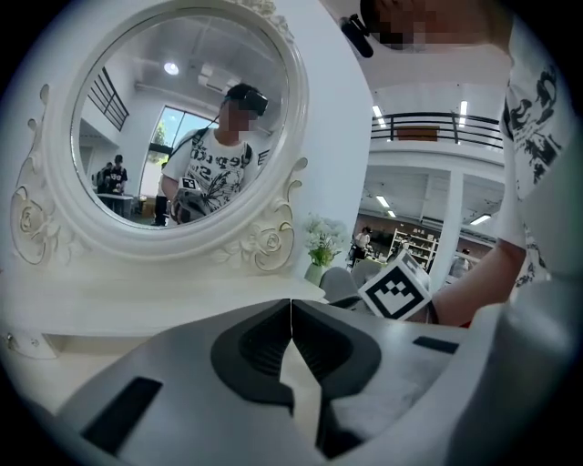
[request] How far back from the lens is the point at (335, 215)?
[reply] That's 59.6 cm.
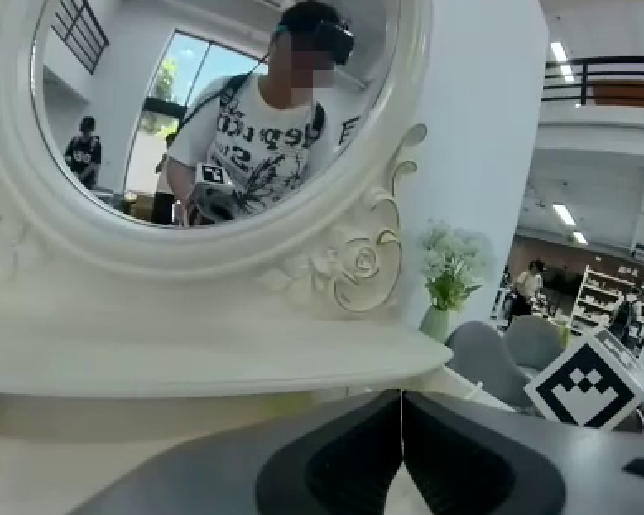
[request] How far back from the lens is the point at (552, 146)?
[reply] That's 187.9 cm.
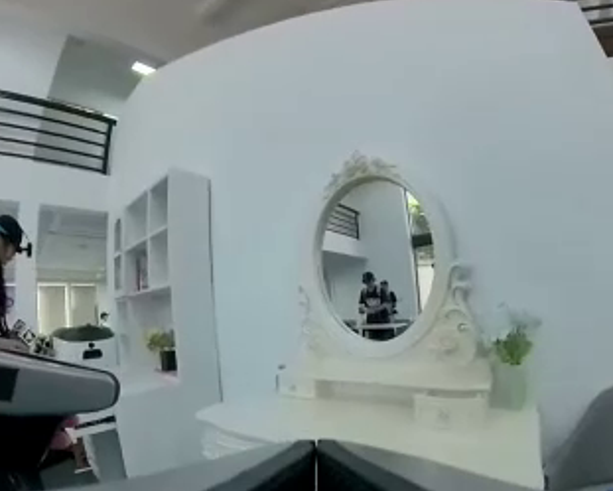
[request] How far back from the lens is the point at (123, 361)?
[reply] That's 193.0 cm.
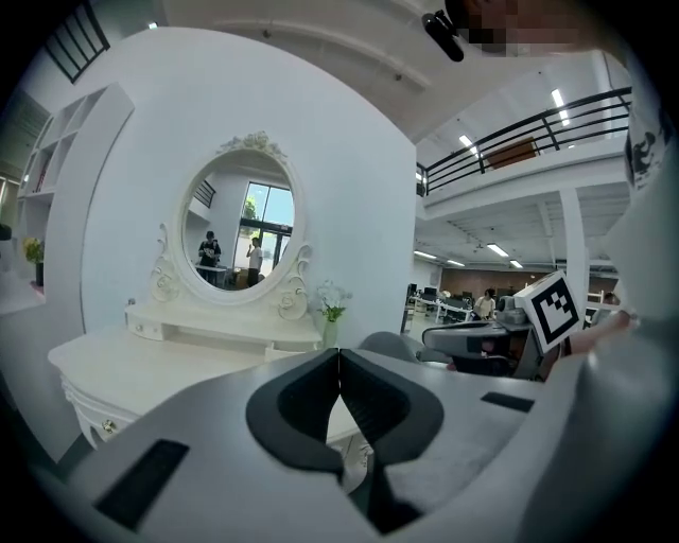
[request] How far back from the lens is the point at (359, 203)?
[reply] That's 74.7 cm.
